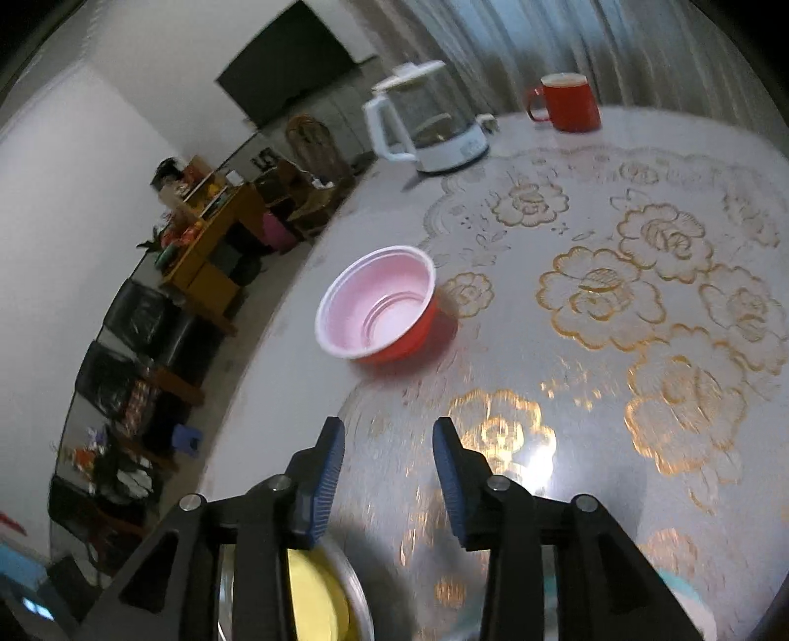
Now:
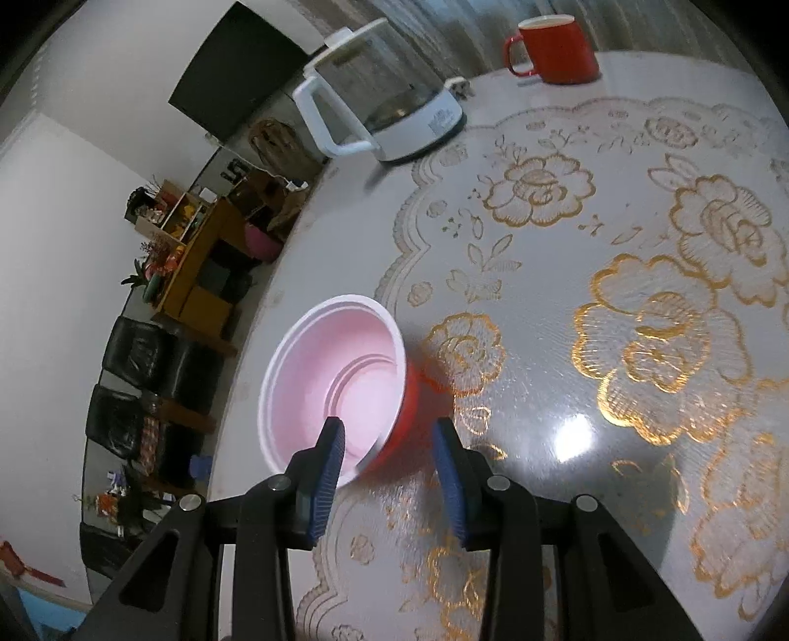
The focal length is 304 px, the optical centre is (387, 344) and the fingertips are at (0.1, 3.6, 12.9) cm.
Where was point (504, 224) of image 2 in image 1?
[503, 224]
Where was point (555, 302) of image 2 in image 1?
[528, 269]
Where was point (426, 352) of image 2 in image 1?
[440, 295]
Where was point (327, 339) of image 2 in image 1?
[376, 276]
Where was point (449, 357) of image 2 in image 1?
[457, 297]
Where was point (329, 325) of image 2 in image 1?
[379, 266]
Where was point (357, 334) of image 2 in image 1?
[398, 275]
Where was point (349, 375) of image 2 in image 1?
[385, 305]
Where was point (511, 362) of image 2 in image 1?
[497, 300]
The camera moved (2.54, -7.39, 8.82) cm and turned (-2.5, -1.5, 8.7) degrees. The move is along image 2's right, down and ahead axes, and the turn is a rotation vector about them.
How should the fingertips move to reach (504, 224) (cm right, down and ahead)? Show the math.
In image 1: (503, 224)
Lens distortion: too large to triangulate
Depth ≈ 19.8 cm
Right of the camera ≈ 8.5 cm
Down from the camera ≈ -8.7 cm
Offset = (right, down, depth) - fingertips = (8.5, -8.7, 19.8) - (0.1, 3.6, 12.9) = (8.4, -12.3, 6.9) cm
Is that point where the fingertips would close? no
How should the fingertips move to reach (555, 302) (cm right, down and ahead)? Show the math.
In image 1: (528, 269)
Lens distortion: too large to triangulate
Depth ≈ 15.6 cm
Right of the camera ≈ 9.7 cm
Down from the camera ≈ -2.4 cm
Offset = (right, down, depth) - fingertips = (9.7, -2.4, 15.6) - (0.1, 3.6, 12.9) = (9.6, -6.0, 2.7) cm
Is that point where the fingertips would close? no
